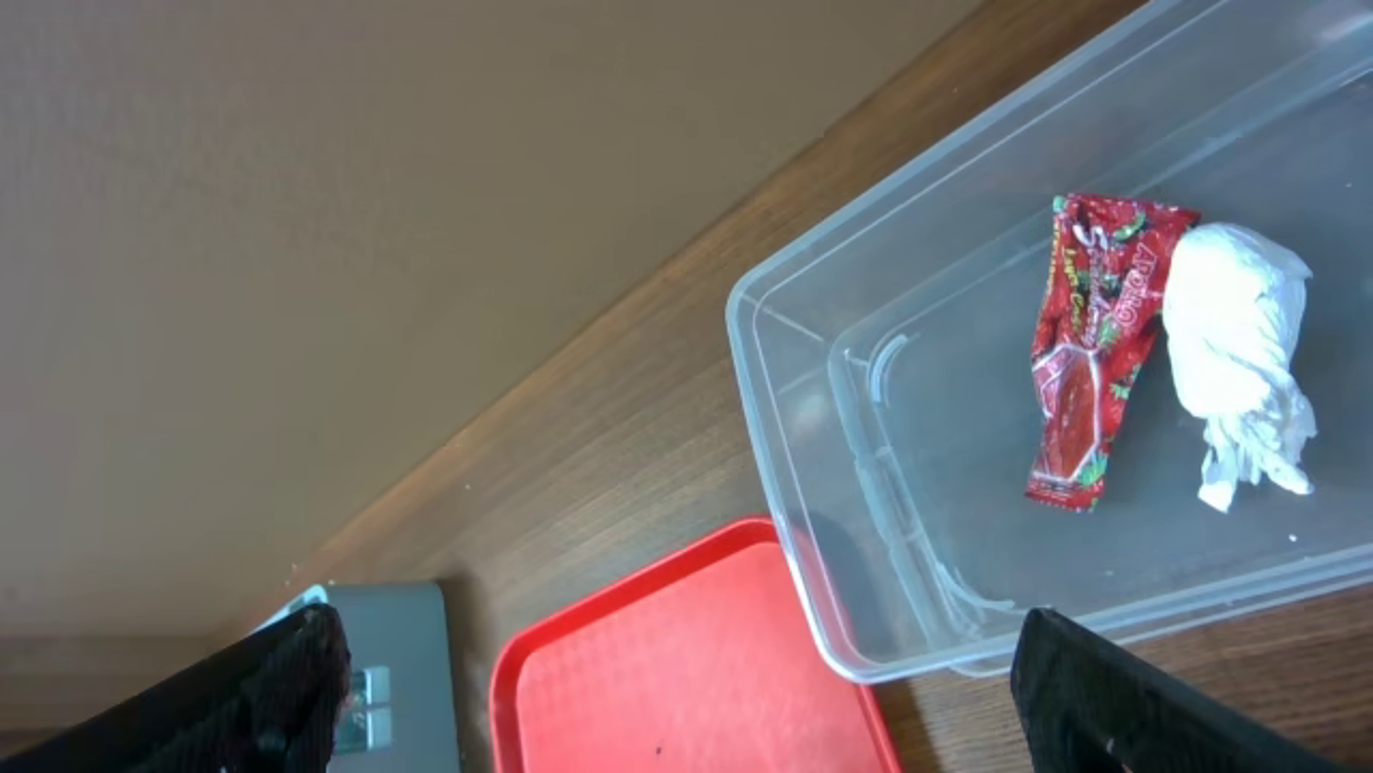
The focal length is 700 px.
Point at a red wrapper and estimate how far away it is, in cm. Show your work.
Location: (1118, 235)
Opposite edges: (1029, 495), (1129, 200)
Size in pixels = √((1129 − 1029)² + (495 − 200)²) = 311 px
Physical size ≈ 13.4 cm
Distance = focal length × physical size / size in pixels = 700 × 13.4 / 311 = 30.2 cm
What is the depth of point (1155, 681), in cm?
7.1
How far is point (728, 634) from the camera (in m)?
0.41
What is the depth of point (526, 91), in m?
0.37
